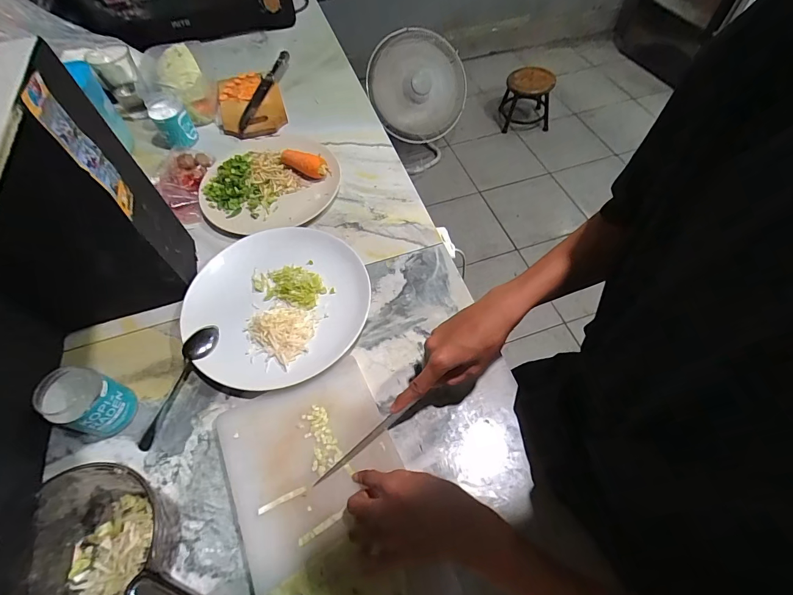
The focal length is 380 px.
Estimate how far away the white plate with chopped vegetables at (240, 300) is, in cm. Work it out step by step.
Edges: (180, 310), (369, 309)
Actual span parallel to the image plane ≈ 27.6 cm
Span in pixels = √((369 − 180)² + (310 − 309)²) = 189 px
Distance = focal length × actual span ÷ span in pixels = 380 × 27.6 ÷ 189 = 55.5 cm
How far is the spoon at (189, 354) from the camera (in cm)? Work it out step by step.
Edges: (213, 326), (137, 445)
Actual span parallel to the image plane ≈ 18.7 cm
Span in pixels = √((213 − 137)² + (445 − 326)²) = 141 px
Distance = focal length × actual span ÷ span in pixels = 380 × 18.7 ÷ 141 = 50.4 cm
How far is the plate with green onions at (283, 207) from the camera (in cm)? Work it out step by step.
Edges: (198, 198), (340, 172)
Actual span parallel to the image plane ≈ 26.5 cm
Span in pixels = √((340 − 198)² + (198 − 172)²) = 144 px
Distance = focal length × actual span ÷ span in pixels = 380 × 26.5 ÷ 144 = 69.9 cm
